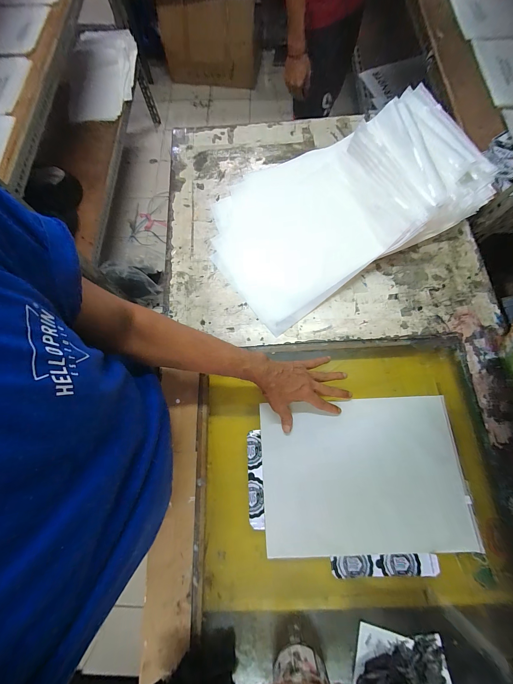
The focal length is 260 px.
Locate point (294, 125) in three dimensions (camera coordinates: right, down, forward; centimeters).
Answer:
(10.4, -58.6, 69.5)

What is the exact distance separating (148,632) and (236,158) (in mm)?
982

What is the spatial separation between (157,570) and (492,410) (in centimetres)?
65.0

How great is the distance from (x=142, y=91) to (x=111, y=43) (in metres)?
0.295

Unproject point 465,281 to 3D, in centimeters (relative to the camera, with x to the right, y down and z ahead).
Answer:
(44.7, -12.8, 54.9)

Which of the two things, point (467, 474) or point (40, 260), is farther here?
point (467, 474)

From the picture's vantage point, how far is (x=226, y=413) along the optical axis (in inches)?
21.44

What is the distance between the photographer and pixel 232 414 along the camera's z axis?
544 millimetres

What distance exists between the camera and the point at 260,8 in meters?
1.476

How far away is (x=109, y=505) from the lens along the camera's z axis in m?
0.223

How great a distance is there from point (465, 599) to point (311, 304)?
575 mm

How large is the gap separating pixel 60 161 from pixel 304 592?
1.755m

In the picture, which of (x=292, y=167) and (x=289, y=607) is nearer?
(x=289, y=607)

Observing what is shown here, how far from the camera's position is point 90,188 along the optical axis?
128.2cm

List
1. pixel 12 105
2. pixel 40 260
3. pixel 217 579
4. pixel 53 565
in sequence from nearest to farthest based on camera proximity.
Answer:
pixel 53 565
pixel 40 260
pixel 217 579
pixel 12 105

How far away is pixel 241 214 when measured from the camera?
61.8cm

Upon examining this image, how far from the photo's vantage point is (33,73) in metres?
0.800

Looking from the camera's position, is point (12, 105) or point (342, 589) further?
point (12, 105)

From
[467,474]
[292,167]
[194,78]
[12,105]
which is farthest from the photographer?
[194,78]

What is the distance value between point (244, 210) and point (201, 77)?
2.076 metres

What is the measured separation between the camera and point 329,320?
1.792ft

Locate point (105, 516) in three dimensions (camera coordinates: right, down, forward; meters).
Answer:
(-0.127, 0.146, 0.216)

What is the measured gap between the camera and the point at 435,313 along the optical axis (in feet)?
1.756
